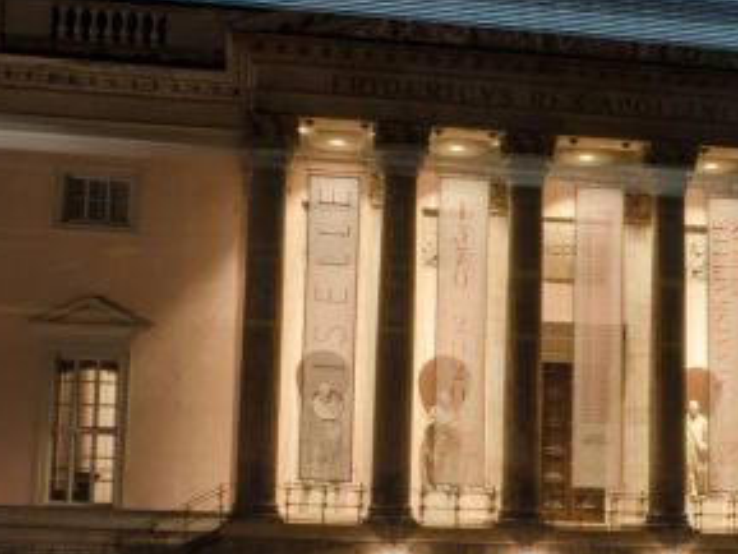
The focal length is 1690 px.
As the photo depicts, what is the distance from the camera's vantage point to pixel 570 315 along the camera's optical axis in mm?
41726

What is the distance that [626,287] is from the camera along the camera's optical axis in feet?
135

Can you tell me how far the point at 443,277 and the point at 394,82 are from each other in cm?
465

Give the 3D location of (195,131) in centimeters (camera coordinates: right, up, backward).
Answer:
(-413, 349, -4207)

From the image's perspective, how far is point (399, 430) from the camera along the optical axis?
127ft

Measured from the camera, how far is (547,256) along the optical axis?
4220 centimetres

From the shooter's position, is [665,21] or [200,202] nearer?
[665,21]

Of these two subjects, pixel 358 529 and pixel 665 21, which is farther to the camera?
pixel 358 529

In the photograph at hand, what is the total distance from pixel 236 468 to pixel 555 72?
11.8 meters

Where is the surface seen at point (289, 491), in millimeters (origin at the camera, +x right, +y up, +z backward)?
(-1807, -4961, -39348)

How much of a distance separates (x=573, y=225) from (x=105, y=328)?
11634mm

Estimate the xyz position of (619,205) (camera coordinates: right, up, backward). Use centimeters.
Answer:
(604, 174, -4066)

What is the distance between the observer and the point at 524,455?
38679 mm

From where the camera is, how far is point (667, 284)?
39431 mm

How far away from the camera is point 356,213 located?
40.4 meters

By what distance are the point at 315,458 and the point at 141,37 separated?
11.4m

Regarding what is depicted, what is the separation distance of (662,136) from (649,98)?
0.96m

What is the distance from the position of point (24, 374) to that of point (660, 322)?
1527 cm

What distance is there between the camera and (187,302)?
42.1 meters

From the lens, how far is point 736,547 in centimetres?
3844

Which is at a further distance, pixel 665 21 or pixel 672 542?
pixel 672 542
